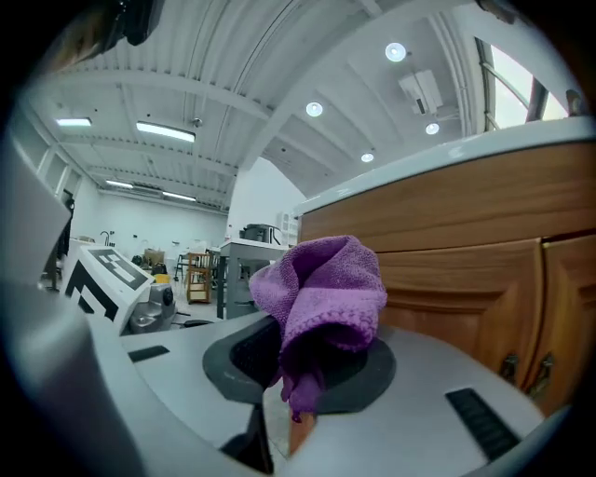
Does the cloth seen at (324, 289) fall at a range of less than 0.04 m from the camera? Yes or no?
No
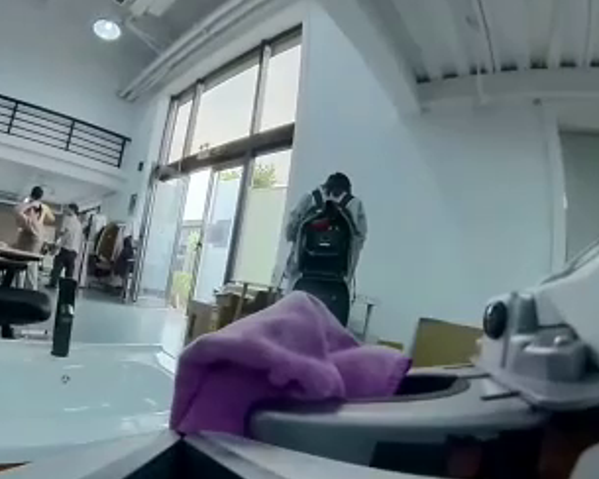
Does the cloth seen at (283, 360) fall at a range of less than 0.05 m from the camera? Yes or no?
No
